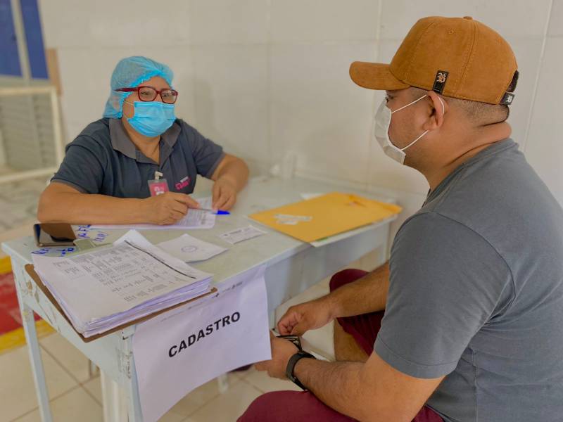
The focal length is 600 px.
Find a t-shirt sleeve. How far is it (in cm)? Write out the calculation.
Pixel: (438, 295)
Edge pixels: (412, 375), (461, 225)
Size in pixels = √((461 − 412)² + (375 − 225)²) = 158 px
Real size ≈ 21.7 cm
Distance from the camera = focal length × real size / size in pixels = 600 × 21.7 / 158 = 82.4 cm
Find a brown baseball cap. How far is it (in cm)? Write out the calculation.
Pixel: (447, 62)
Edge pixels: (352, 62), (516, 62)
Size in pixels = 516 − 352 = 164 px
Real size ≈ 25.4 cm
Distance from the camera = focal length × real size / size in pixels = 600 × 25.4 / 164 = 92.9 cm
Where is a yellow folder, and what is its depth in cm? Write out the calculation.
Pixel: (325, 216)
Edge pixels: (250, 217), (400, 207)
Size in pixels = √((400 − 250)² + (217 − 207)²) = 150 px
Real size ≈ 34.1 cm
Distance from the camera = focal length × real size / size in pixels = 600 × 34.1 / 150 = 136.4 cm
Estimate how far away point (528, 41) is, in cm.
126.7
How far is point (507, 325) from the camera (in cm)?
85.5
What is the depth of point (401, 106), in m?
1.010
